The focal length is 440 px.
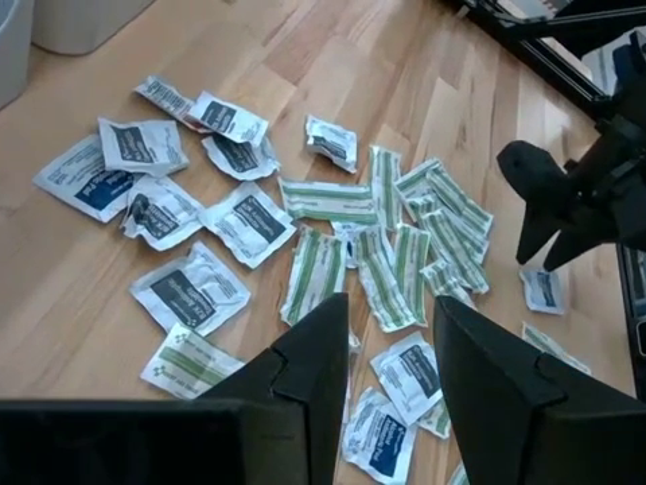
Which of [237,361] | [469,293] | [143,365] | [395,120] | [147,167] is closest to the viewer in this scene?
[143,365]

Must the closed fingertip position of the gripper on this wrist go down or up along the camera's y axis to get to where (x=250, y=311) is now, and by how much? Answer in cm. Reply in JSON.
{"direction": "down", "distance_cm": 2.4}

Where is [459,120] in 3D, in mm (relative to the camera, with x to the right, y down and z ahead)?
(164, -145, 510)

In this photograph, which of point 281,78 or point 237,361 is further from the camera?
point 281,78

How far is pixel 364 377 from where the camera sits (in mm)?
297

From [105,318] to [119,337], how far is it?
13 millimetres

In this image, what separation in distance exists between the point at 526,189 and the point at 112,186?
301 millimetres

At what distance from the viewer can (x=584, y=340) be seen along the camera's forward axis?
42.7 cm

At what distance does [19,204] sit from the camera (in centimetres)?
25.5

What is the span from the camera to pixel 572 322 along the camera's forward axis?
430 mm

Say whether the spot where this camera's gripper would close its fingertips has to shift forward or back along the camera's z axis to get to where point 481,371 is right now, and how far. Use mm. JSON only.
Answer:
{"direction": "back", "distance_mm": 33}

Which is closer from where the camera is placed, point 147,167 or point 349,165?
point 147,167

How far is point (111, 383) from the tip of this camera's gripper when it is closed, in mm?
187

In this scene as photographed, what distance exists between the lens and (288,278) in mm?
307

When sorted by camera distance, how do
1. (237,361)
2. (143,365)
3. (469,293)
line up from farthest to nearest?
(469,293) → (237,361) → (143,365)

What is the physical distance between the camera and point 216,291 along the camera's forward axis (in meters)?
0.28

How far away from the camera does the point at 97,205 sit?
0.27m

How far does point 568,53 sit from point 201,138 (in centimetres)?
71.1

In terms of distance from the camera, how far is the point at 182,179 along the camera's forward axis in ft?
1.01

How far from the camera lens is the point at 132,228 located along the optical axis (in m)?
0.27

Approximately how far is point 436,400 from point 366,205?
16.6 cm

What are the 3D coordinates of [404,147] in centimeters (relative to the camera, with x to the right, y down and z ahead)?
(8.3, -9.6, 43.9)

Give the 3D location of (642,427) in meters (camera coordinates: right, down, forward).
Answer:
(0.030, 0.018, 0.039)

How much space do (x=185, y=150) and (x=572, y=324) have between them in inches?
15.81

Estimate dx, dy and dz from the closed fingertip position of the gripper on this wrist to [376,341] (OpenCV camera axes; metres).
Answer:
(0.020, 0.052, 0.207)

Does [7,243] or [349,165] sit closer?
[7,243]

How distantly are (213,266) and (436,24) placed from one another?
50.4 cm
